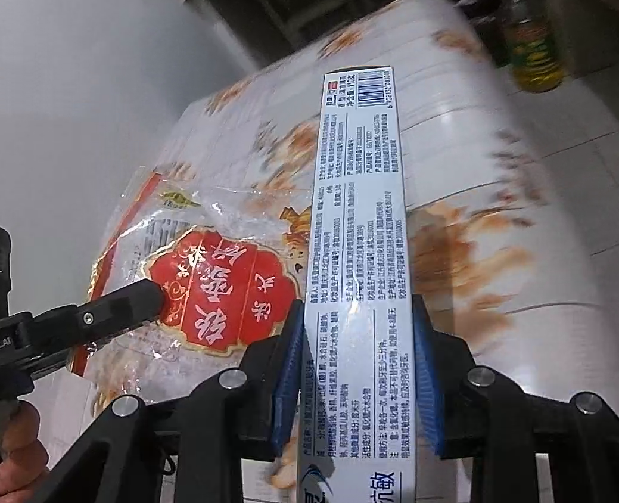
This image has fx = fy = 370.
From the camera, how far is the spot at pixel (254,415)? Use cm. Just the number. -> 7.6
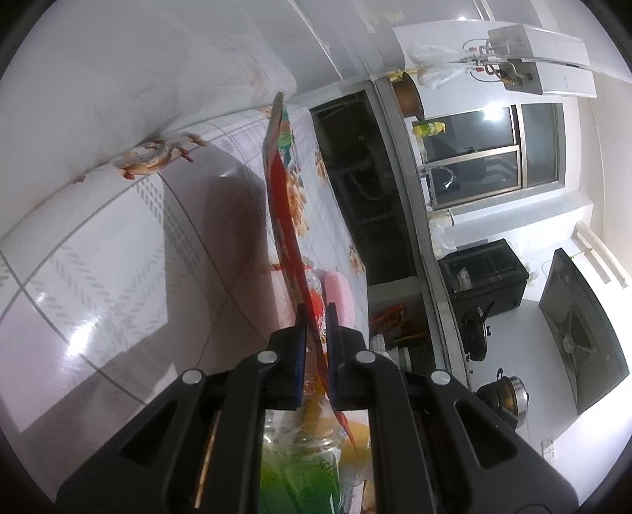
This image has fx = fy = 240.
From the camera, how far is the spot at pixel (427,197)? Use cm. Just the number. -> 167.6
